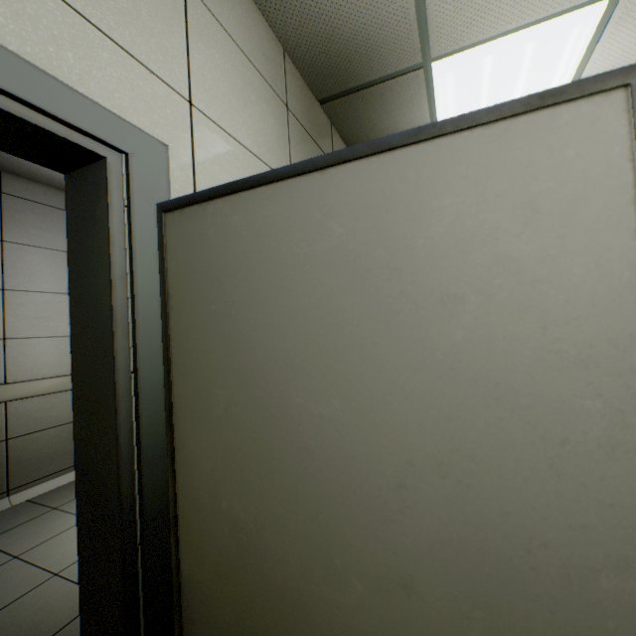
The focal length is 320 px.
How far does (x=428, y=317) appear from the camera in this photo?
0.69 metres

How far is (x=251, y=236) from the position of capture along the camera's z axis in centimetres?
88

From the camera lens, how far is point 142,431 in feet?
3.03

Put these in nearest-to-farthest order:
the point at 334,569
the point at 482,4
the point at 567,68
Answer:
the point at 334,569 < the point at 482,4 < the point at 567,68

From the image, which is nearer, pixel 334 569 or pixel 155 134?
pixel 334 569

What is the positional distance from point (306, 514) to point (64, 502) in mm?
3583

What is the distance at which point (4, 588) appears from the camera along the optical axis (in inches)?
80.0

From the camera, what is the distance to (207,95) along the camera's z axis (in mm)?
1302

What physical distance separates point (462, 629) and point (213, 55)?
2.04 meters

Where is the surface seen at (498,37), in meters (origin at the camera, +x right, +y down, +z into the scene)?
(1.14, -1.77, 2.00)

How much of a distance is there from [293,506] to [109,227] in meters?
0.91

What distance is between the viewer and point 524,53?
6.95 ft

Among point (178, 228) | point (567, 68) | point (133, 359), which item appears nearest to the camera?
point (133, 359)

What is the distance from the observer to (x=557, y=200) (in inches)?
23.7

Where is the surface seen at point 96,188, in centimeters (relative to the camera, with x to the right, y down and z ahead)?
(-64, -38, 92)

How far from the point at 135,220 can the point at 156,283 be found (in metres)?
0.19

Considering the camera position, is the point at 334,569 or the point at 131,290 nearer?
the point at 334,569

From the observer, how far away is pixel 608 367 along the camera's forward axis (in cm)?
57

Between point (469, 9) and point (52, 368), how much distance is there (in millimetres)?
4711

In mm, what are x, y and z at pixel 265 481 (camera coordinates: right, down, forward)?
(-141, 441, 857)

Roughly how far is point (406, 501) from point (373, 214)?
657mm

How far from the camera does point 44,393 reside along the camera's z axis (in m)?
3.35

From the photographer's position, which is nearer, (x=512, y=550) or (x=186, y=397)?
(x=512, y=550)
